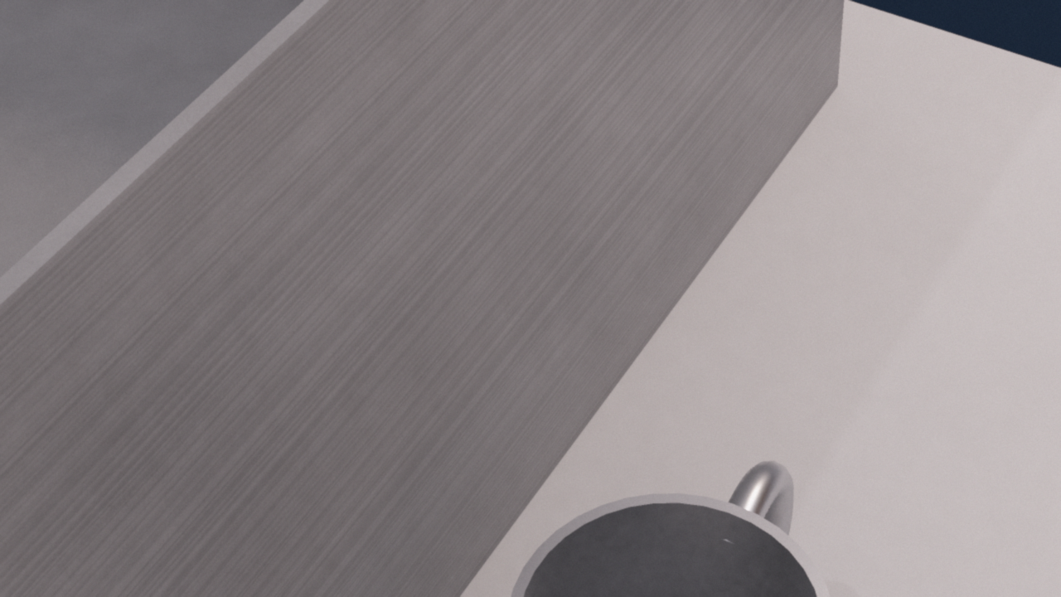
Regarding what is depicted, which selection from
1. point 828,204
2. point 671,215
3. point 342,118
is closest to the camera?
point 342,118

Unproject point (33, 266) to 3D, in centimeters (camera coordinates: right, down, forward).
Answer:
(-8.6, -0.6, 31.9)

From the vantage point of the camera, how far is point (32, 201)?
0.66 meters

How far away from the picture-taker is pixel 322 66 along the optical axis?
37.5cm

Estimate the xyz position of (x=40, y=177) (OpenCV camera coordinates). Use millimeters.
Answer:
(-179, -44, 672)

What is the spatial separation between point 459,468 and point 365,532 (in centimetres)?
4.6

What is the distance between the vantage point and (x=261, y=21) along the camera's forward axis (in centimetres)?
73.2

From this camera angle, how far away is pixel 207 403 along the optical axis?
1.247 feet

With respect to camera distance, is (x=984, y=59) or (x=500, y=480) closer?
(x=500, y=480)

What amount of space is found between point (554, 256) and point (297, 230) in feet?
0.44

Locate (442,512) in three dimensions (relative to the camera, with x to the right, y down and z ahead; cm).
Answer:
(-2.4, 5.9, 50.2)

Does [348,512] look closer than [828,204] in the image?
Yes

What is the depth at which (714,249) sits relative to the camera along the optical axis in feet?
2.06

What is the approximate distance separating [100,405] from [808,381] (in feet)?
0.96

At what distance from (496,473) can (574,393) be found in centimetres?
4.5

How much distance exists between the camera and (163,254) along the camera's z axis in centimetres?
34.9

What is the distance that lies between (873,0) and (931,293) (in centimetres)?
30.6

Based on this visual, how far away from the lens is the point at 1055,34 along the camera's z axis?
32.74 inches

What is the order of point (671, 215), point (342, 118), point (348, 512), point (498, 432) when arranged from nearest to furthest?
point (342, 118), point (348, 512), point (498, 432), point (671, 215)

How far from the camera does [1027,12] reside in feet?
2.73

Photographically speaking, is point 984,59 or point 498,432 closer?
point 498,432

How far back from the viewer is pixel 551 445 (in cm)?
55.6

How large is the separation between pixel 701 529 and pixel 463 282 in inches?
3.39
